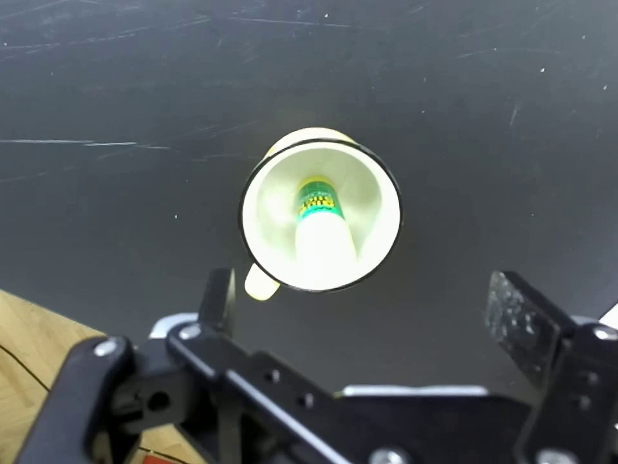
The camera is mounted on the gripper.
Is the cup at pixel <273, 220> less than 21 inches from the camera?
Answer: Yes
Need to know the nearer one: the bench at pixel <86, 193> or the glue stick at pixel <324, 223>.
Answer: The glue stick
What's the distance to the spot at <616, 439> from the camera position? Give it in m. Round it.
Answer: 0.08 meters
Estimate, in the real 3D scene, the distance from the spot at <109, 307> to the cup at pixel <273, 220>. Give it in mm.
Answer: 189 millimeters
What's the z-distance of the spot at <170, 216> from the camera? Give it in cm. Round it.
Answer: 36 centimeters
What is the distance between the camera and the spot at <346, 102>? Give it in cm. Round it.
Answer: 34 centimeters
